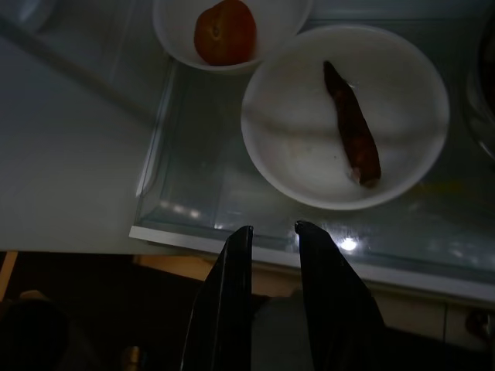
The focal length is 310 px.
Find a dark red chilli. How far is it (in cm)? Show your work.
Position in the image: (353, 131)
Endpoints: (338, 127), (364, 119)
Size in pixels = sqrt((364 - 338)^2 + (127 - 119)^2) = 27 px
Actual size ≈ 2.2 cm
Distance = focal length * actual size / size in pixels = 310 * 2.2 / 27 = 25.3 cm
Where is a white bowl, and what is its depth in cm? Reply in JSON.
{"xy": [270, 117], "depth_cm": 27.9}
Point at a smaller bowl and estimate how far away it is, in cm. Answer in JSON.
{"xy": [174, 24], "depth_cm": 30.9}
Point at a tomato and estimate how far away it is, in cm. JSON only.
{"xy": [224, 30], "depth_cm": 28.2}
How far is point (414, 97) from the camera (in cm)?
24.3
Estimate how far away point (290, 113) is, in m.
0.287
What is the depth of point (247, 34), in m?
0.290
